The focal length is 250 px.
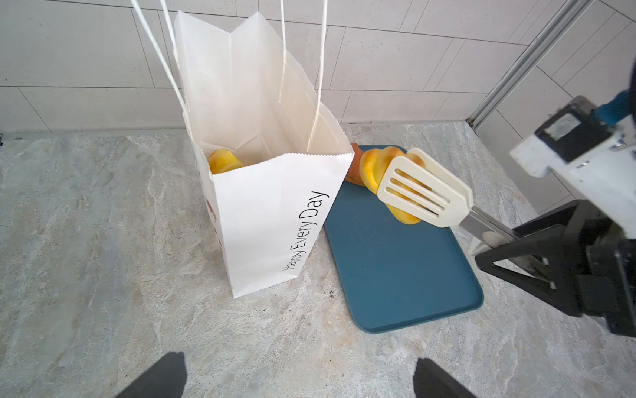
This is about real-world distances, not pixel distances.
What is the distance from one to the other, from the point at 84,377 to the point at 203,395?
0.148 m

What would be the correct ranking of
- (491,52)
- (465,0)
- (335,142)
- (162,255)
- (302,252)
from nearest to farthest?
(335,142)
(302,252)
(162,255)
(465,0)
(491,52)

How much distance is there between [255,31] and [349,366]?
0.431 metres

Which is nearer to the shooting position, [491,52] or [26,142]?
[26,142]

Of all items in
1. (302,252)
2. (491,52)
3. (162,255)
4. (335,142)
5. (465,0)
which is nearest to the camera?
(335,142)

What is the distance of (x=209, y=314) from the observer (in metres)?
0.351

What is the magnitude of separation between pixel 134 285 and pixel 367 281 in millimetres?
373

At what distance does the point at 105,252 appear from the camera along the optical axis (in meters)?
0.362

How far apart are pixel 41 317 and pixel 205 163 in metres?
0.361

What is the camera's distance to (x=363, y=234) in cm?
49.1

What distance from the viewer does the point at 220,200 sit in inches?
7.10

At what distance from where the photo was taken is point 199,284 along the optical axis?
0.371 meters

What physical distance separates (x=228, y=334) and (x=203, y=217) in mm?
194

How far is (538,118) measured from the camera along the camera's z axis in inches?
28.17

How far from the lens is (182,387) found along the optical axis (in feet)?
0.269

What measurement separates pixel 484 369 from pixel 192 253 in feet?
1.690

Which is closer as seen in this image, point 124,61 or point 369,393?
point 369,393

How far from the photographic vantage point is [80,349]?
0.949 ft

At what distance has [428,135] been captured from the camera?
74.1 centimetres

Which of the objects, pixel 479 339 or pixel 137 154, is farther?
pixel 137 154

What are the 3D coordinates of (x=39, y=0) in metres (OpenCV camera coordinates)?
(-0.394, -0.262, 0.349)

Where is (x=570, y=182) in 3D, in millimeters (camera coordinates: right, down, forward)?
(180, -10, 194)

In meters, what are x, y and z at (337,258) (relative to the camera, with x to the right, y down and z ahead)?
(0.032, 0.103, 0.449)
